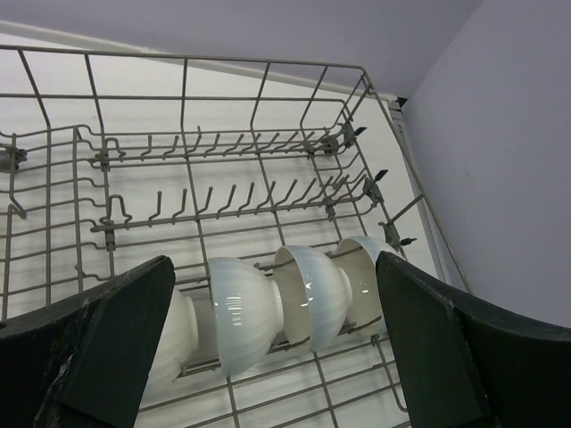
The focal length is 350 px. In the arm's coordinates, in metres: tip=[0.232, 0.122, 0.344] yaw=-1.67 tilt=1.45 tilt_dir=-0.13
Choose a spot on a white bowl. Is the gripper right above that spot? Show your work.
White bowl: at (246, 300)
Spot straight below the gripper: (228, 353)
Gap right in the image ≈ 0.011 m
Gap up in the image ≈ 0.042 m
Image right, in the arm's axes = (cos(yaw), sin(yaw)) = (cos(-1.67), sin(-1.67)) = (-0.099, -0.995)
Image up, in the arm's axes = (-sin(yaw), cos(yaw)) = (0.995, -0.099)
Move = gap right × image right + gap up × image up = 0.011 × (-0.099, -0.995) + 0.042 × (0.995, -0.099) = (0.041, -0.015) m
Goal = tip + move = (0.232, 0.122) + (0.041, -0.015) = (0.273, 0.107) m
Distance to move = √(0.041² + (-0.015)²) = 0.044 m
Lined up (within 0.02 m)? 0.044 ≥ 0.02, so no
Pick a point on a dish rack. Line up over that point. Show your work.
Dish rack: at (139, 156)
Spot straight below the gripper: (228, 353)
Gap right in the image ≈ -0.141 m
Gap up in the image ≈ 0.283 m
Image right, in the arm's axes = (cos(yaw), sin(yaw)) = (cos(-1.67), sin(-1.67)) = (-0.099, -0.995)
Image up, in the arm's axes = (-sin(yaw), cos(yaw)) = (0.995, -0.099)
Move = gap right × image right + gap up × image up = -0.141 × (-0.099, -0.995) + 0.283 × (0.995, -0.099) = (0.296, 0.112) m
Goal = tip + move = (0.232, 0.122) + (0.296, 0.112) = (0.528, 0.234) m
Distance to move = √(0.296² + 0.112²) = 0.316 m
Lined up already (within 0.02 m)? 0.316 ≥ 0.02, so no
